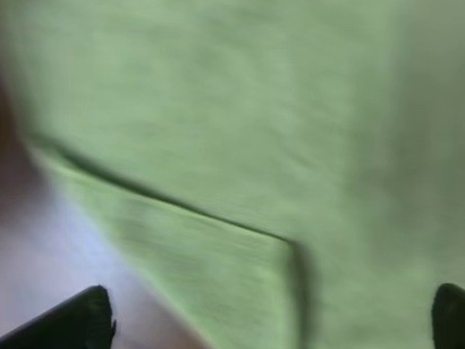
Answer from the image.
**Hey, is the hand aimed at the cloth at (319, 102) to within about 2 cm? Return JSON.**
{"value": false}

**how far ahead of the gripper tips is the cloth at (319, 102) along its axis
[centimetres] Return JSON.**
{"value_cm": 14.9}

